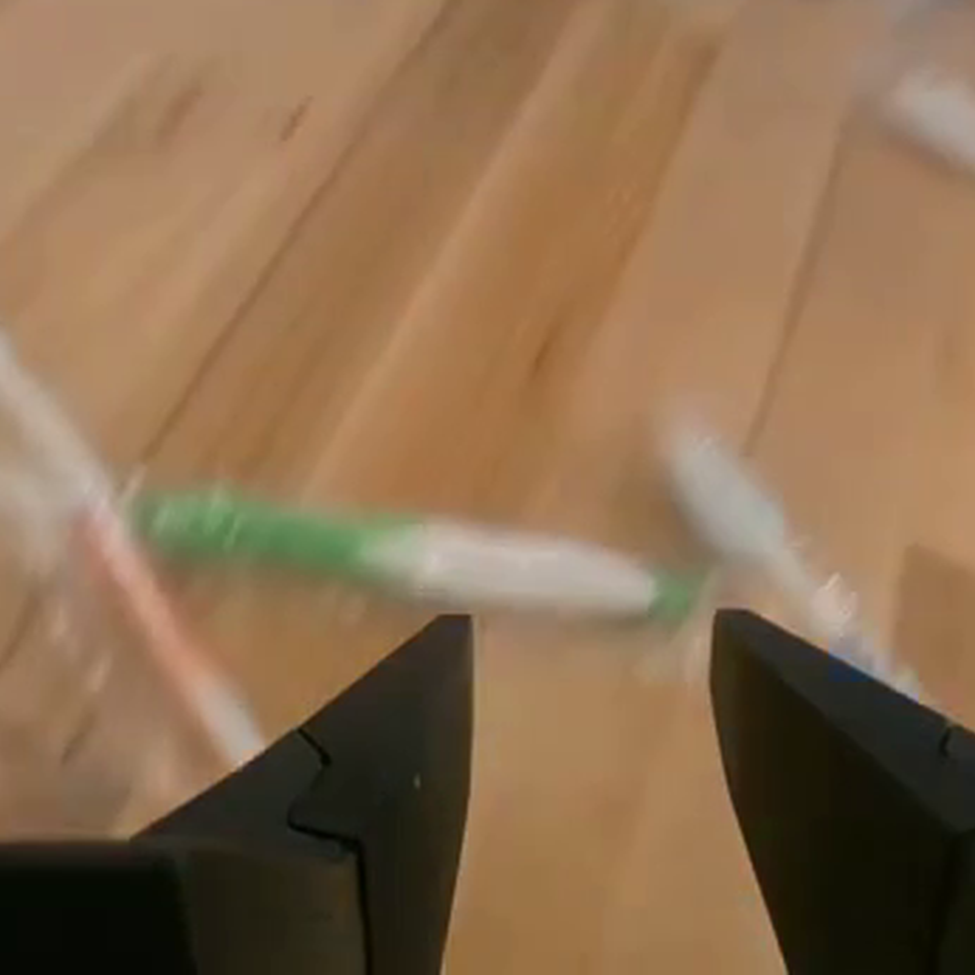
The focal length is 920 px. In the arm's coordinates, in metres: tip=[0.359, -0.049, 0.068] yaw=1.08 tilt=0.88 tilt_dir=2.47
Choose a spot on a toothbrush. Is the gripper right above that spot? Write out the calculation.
Toothbrush: at (734, 514)
Going straight down, the gripper lands at: (488, 769)
Offset right in the image ~ 0.052 m
Offset up in the image ~ 0.054 m
Image right, in the arm's axes = (cos(yaw), sin(yaw)) = (cos(1.08), sin(1.08)) = (0.471, 0.882)
Image up, in the arm's axes = (-sin(yaw), cos(yaw)) = (-0.882, 0.471)
Move = offset right * image right + offset up * image up = 0.052 * (0.471, 0.882) + 0.054 * (-0.882, 0.471) = (-0.023, 0.071) m
Target = tip + move = (0.359, -0.049) + (-0.023, 0.071) = (0.336, 0.022) m
Length of the move = sqrt((-0.023)**2 + 0.071**2) = 0.075 m
Lined up (within 0.02 m)? 0.075 >= 0.02, so no
